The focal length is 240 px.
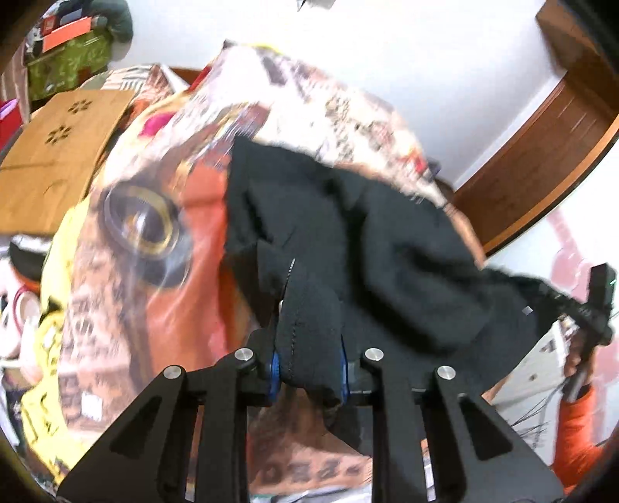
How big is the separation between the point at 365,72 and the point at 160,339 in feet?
5.39

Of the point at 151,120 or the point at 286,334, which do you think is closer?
the point at 286,334

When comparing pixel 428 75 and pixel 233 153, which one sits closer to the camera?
pixel 233 153

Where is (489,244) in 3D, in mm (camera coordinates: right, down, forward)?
(1102, -31, 1154)

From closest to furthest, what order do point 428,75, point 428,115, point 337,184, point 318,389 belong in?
point 318,389, point 337,184, point 428,75, point 428,115

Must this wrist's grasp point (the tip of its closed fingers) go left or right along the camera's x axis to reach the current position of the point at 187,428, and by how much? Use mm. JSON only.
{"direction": "left", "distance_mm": 41}

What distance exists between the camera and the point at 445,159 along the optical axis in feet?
6.08

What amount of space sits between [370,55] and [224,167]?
4.504ft

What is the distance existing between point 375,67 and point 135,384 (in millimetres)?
1728

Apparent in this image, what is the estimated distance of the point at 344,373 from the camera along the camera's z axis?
0.07m

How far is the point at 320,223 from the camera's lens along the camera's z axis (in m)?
0.31

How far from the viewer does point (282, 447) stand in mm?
165

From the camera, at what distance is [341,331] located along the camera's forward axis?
90 mm

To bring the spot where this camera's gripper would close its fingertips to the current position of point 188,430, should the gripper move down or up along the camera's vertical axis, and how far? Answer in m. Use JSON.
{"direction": "down", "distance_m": 0.026}

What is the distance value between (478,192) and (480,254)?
1.91 metres

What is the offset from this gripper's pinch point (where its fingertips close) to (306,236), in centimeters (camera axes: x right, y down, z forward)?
(-0.4, -5.0, 16.1)

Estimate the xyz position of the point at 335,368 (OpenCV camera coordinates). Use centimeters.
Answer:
(0.9, 4.2, 7.6)

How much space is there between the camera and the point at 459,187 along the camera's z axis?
207.8cm

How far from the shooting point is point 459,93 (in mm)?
1238

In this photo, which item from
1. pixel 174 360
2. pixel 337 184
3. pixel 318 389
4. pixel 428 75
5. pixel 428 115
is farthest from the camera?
pixel 428 115

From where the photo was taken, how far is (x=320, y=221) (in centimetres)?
30.9

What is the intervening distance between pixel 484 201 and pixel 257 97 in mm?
2211

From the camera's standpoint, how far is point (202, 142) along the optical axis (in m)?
0.36

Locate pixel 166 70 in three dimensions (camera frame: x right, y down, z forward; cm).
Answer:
(-51.9, -64.5, 54.9)

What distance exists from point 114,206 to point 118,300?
10.3 cm

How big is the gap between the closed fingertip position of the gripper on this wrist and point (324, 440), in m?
0.15

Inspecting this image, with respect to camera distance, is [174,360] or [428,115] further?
[428,115]
